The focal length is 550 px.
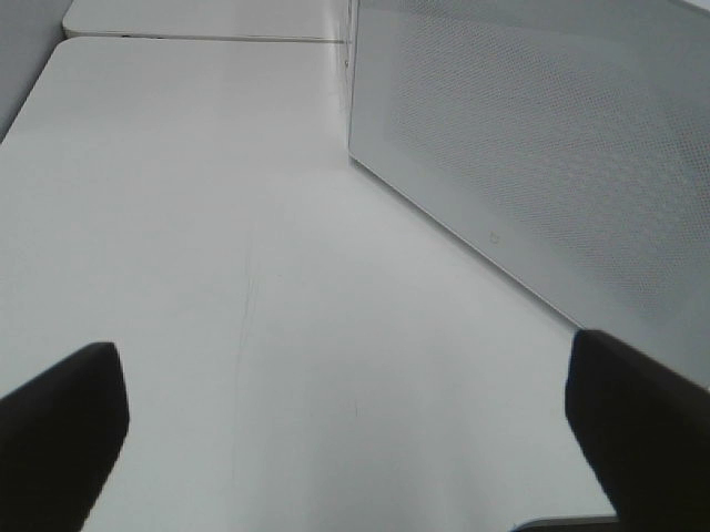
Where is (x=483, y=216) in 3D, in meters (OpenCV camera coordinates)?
(0.108, -0.021, 0.455)

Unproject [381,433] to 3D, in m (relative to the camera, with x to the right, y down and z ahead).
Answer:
(0.019, 0.132, 0.378)

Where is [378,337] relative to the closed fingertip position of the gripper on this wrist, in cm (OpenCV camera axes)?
(2.0, 4.4, 30.9)

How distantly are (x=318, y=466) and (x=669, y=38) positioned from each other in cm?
32.2

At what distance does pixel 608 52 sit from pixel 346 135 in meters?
0.278

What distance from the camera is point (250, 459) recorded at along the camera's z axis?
0.364 metres

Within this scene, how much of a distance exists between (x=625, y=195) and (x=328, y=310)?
0.757 ft

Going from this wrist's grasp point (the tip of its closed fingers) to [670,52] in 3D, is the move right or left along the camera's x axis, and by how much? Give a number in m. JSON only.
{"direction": "right", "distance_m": 0.164}

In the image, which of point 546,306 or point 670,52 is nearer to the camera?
point 670,52

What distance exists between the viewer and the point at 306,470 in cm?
36.1

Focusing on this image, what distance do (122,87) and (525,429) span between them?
1.837 feet

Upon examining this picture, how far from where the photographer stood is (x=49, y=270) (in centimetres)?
46.2

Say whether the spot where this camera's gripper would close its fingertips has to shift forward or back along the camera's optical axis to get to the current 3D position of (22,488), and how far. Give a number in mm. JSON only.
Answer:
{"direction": "back", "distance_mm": 36}

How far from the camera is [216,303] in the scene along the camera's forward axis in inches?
17.56

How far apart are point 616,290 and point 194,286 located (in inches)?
12.73

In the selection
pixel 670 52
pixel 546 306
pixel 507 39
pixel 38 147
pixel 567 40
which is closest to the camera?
pixel 670 52

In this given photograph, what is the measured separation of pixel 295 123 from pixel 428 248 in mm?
222

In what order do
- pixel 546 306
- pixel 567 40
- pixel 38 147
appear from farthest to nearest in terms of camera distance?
1. pixel 38 147
2. pixel 546 306
3. pixel 567 40

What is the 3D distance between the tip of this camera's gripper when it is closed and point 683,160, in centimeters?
27.1

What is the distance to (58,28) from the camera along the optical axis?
73.1 cm

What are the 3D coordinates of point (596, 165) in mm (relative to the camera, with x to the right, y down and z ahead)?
(155, -48, 350)

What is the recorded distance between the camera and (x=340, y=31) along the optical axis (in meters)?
0.747

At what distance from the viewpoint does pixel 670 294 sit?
0.354m

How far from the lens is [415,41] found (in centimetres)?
41.5

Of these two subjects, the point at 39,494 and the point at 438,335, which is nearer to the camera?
the point at 39,494

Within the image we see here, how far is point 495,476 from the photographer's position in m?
0.363
